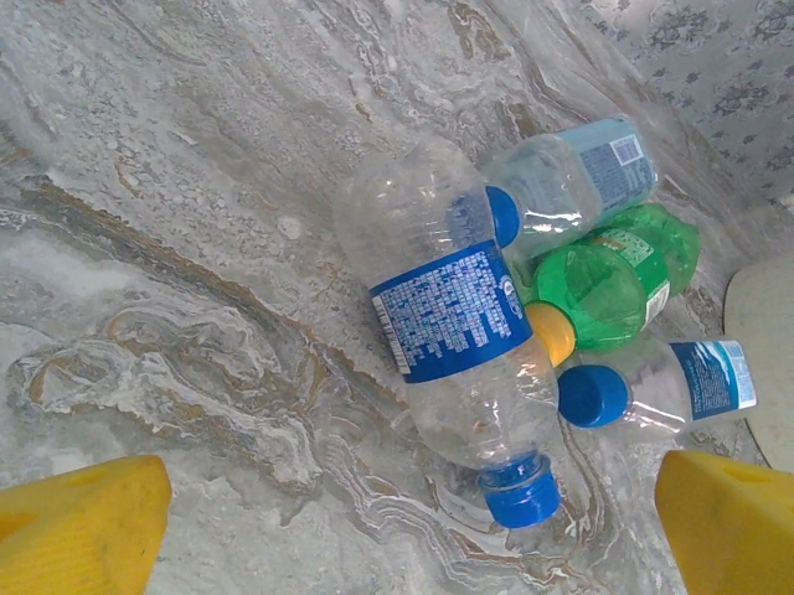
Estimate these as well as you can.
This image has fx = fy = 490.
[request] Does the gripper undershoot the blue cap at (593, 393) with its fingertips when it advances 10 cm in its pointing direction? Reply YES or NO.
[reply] YES
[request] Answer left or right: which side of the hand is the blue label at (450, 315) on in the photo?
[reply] right
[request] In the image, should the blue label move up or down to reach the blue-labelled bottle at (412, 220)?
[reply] up
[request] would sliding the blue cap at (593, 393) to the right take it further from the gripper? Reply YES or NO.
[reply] YES
